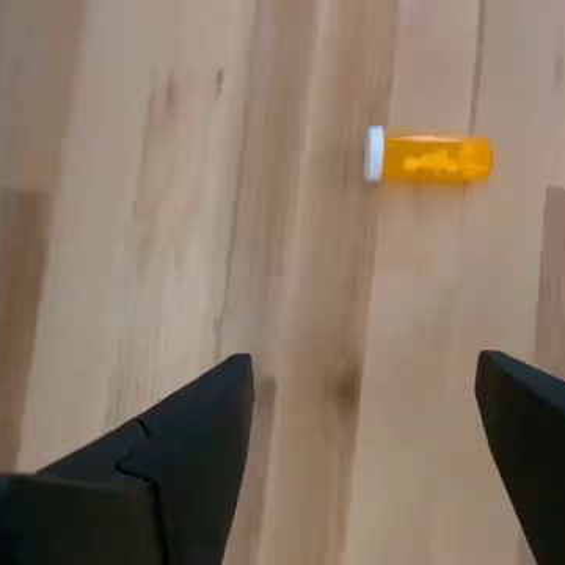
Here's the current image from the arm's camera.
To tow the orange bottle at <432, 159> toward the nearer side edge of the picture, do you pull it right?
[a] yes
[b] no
[a] yes

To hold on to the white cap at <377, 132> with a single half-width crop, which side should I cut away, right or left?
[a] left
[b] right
[a] left

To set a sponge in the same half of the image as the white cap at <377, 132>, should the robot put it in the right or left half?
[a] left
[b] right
[b] right

